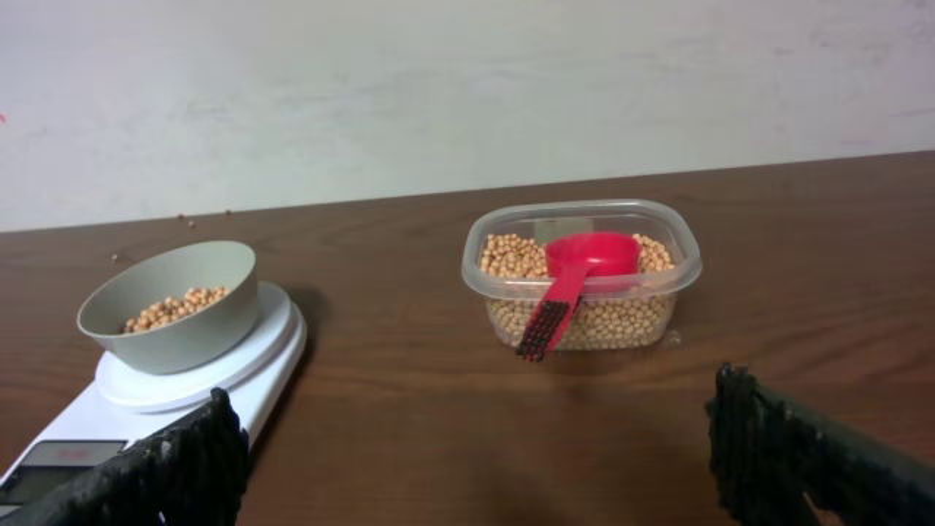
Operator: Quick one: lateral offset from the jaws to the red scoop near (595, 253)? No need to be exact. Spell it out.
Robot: Nine centimetres to the right
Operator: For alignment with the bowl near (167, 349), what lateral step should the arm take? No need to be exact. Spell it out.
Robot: Nineteen centimetres to the left
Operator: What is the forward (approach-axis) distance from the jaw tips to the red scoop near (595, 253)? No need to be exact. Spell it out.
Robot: Twenty-four centimetres
